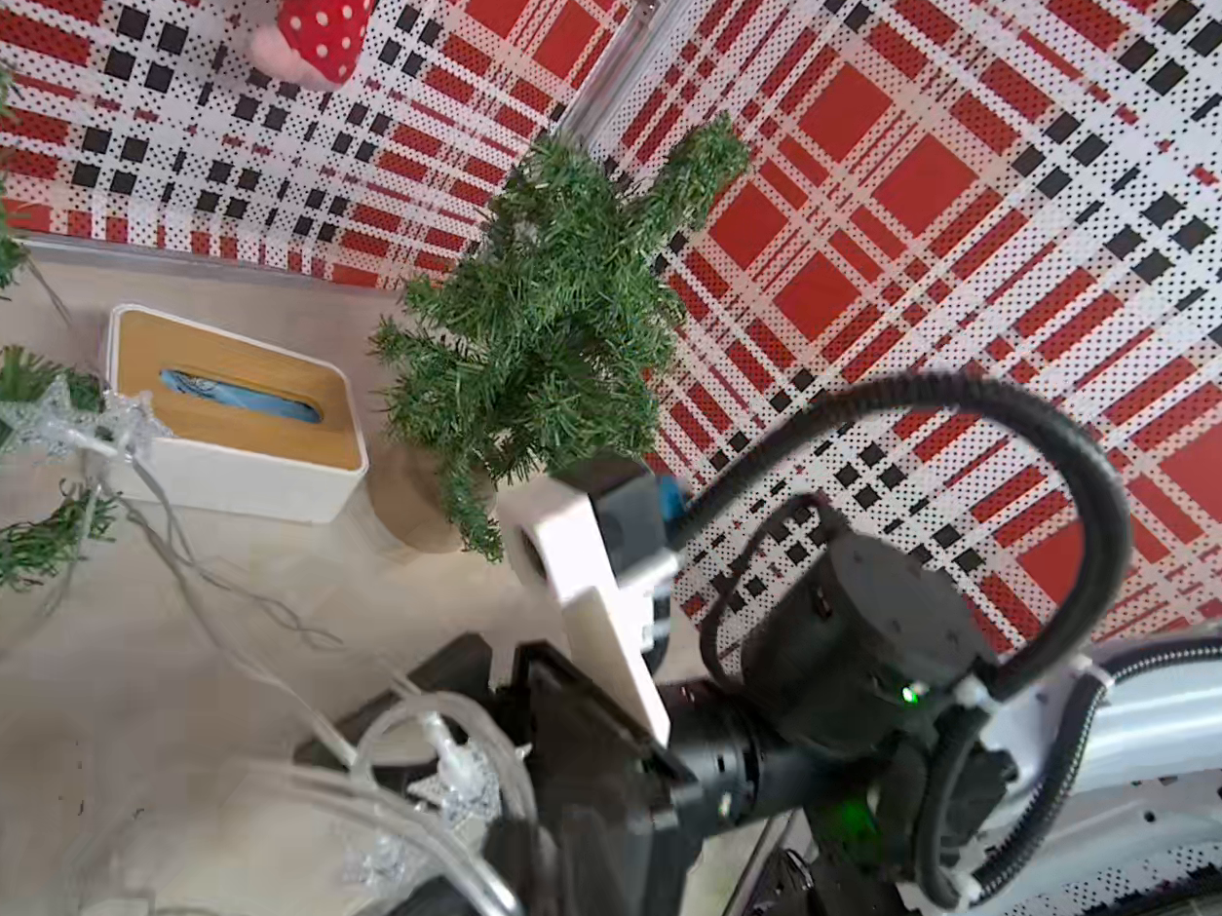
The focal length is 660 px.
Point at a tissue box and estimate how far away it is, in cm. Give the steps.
Position in the image: (267, 453)
Edges: (205, 507), (253, 340)
Size in the image = sqrt((253 - 205)**2 + (507 - 340)**2) = 174 px
Physical size ~ 13.4 cm
Depth = focal length * physical size / size in the image = 660 * 13.4 / 174 = 50.8 cm
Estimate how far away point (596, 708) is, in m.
0.237
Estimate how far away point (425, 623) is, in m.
0.542
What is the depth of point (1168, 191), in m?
0.580
